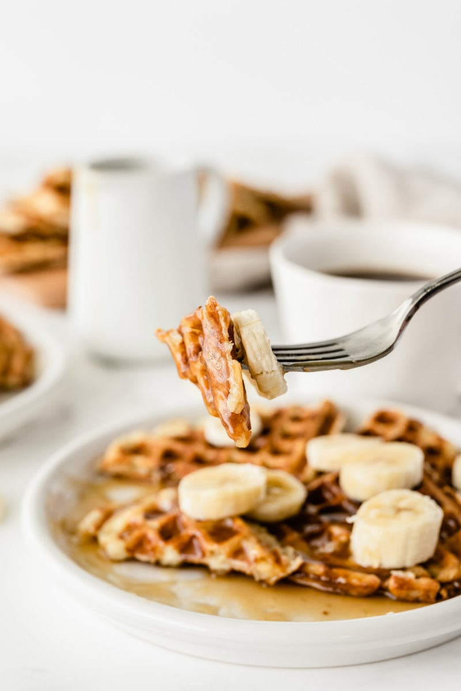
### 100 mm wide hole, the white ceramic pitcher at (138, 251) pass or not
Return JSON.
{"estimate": true}

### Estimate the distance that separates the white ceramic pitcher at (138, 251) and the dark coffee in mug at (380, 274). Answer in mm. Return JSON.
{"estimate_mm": 115}

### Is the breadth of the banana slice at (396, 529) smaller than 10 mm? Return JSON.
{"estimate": false}

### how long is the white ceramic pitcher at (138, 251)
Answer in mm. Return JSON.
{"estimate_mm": 97}

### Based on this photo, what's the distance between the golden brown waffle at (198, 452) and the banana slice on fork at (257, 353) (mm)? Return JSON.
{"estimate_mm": 112}

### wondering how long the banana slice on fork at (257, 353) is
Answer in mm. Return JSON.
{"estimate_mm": 30}

